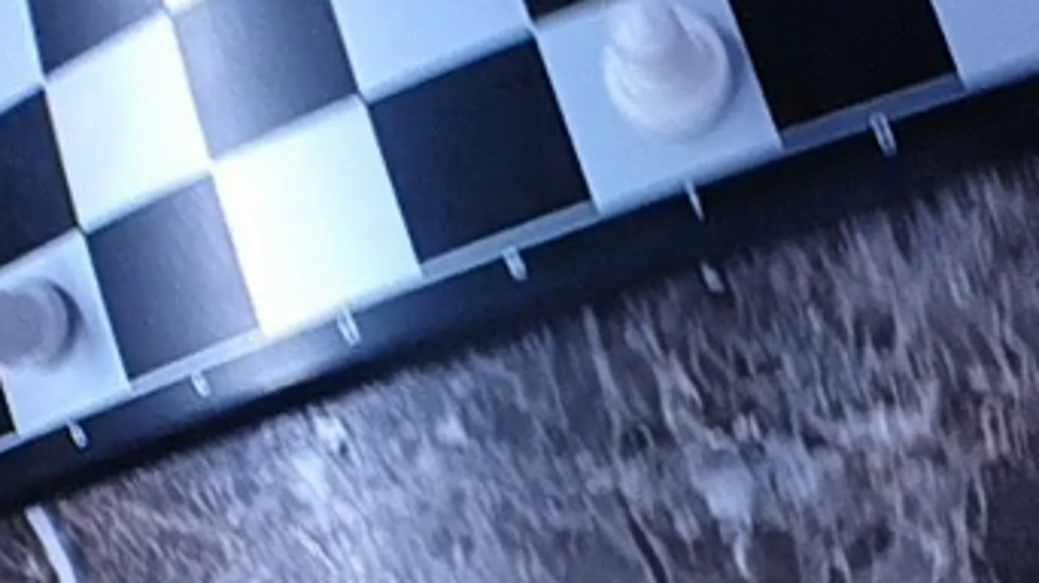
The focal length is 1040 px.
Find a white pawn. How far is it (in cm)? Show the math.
Position in the image: (669, 71)
Edge pixels: (666, 1), (666, 135)
Apparent size = 135 - 1 = 134 px
True size ≈ 2.2 cm
Distance from the camera = focal length · true size / apparent size = 1040 · 2.2 / 134 = 17.1 cm
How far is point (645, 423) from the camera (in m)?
0.187
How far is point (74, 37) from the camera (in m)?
0.177
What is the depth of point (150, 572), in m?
0.203
